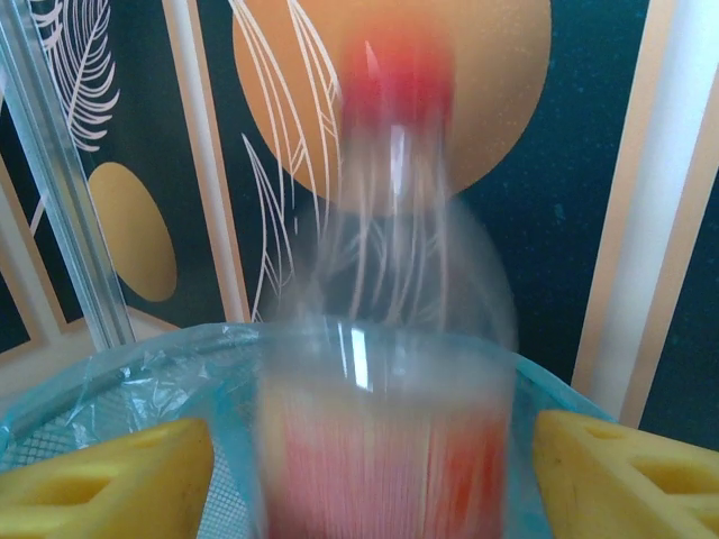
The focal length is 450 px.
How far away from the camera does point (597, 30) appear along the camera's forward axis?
0.701 feet

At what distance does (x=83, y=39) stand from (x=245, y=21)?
0.227 meters

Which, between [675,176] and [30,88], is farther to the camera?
[30,88]

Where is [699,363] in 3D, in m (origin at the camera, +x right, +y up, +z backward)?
(0.191, -0.050, -0.247)

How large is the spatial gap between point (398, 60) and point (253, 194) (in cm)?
17.8

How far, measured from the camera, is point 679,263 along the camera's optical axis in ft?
0.765

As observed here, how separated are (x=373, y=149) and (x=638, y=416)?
0.244 meters

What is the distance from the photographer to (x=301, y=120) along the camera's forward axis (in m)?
0.332

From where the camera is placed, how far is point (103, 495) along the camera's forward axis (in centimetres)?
6.2

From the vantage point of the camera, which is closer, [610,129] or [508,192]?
[610,129]

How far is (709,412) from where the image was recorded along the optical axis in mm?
254

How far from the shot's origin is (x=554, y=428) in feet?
0.270

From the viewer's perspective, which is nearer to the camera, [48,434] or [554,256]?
[48,434]

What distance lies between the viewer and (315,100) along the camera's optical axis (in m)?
0.319

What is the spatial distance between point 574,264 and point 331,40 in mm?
211

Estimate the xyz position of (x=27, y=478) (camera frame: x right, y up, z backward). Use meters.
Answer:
(-0.050, -0.031, -0.066)

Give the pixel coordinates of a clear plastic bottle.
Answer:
(388, 337)

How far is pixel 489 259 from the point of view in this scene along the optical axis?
0.292 m
